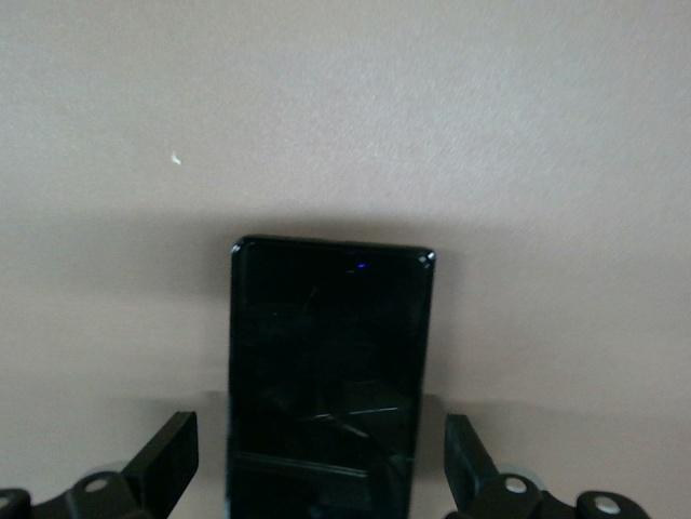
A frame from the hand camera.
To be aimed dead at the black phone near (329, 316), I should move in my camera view up.
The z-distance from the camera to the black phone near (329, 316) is 14.3cm.
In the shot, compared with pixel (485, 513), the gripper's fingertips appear higher.
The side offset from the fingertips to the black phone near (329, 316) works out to 0.4cm to the right.
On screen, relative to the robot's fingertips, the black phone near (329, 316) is higher.
